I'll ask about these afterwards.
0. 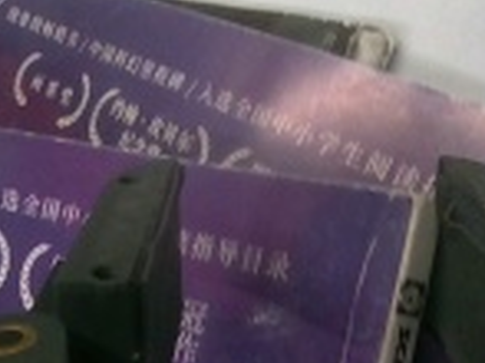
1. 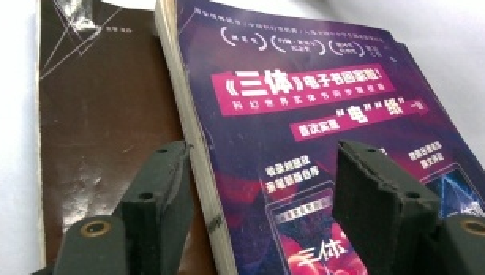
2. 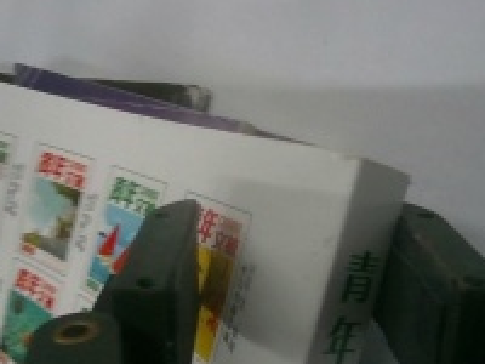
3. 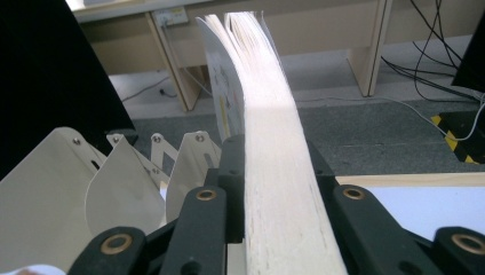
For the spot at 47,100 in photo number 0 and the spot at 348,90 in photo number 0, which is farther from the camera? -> spot at 47,100 in photo number 0
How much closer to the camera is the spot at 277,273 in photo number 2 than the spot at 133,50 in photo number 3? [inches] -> 56.1
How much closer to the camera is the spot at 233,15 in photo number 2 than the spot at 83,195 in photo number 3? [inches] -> 5.3
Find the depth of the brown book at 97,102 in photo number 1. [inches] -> 6.3
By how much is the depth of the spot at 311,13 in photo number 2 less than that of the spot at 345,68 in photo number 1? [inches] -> 2.4
